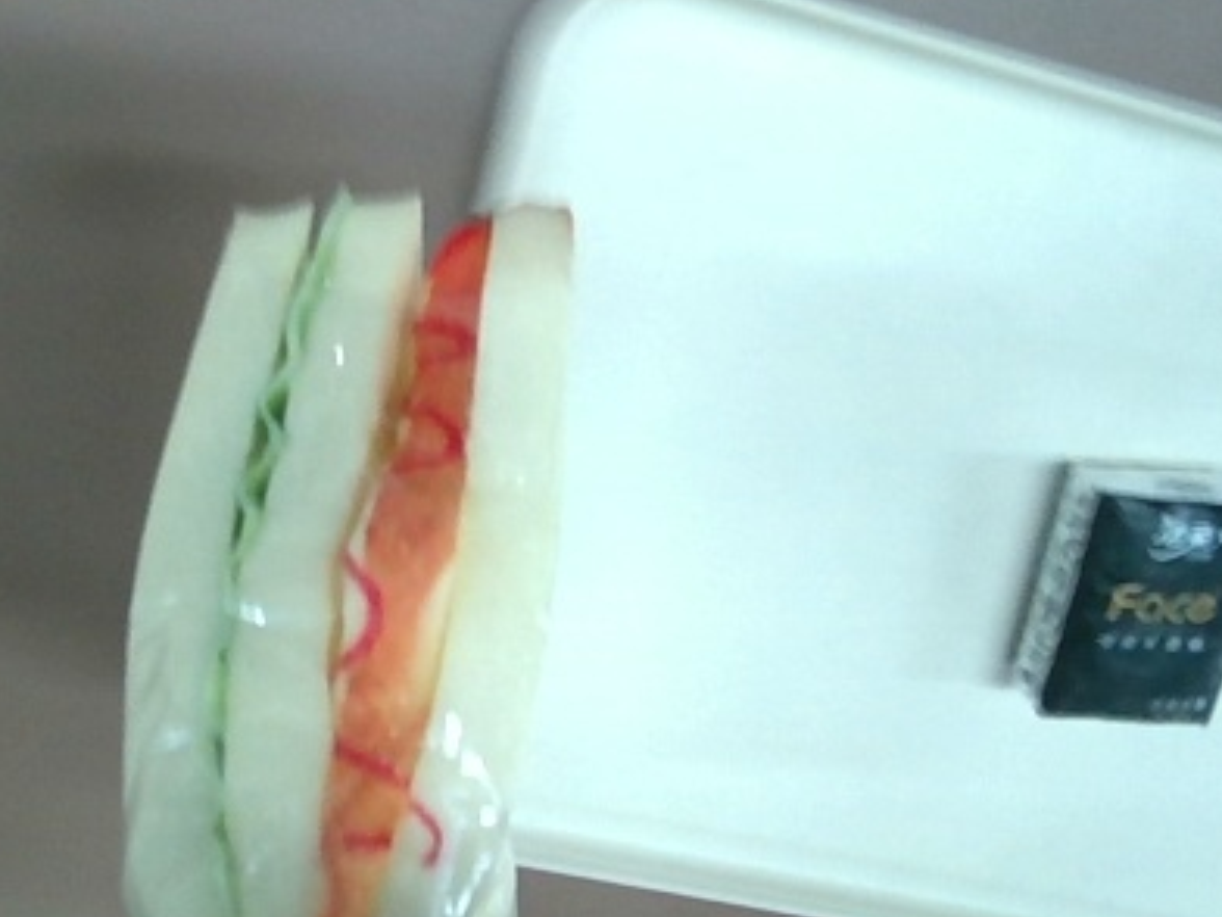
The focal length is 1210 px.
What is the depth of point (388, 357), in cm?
13.5
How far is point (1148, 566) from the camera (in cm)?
33.9
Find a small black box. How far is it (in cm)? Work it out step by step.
Position in the image: (1158, 547)
Edges: (1111, 714), (1178, 470)
Apparent span = sqrt((1178 - 1111)^2 + (714 - 470)^2) = 253 px
Actual span: about 7.3 cm
Distance from the camera = focal length * actual span / apparent span = 1210 * 7.3 / 253 = 34.9 cm
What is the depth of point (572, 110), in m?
0.32
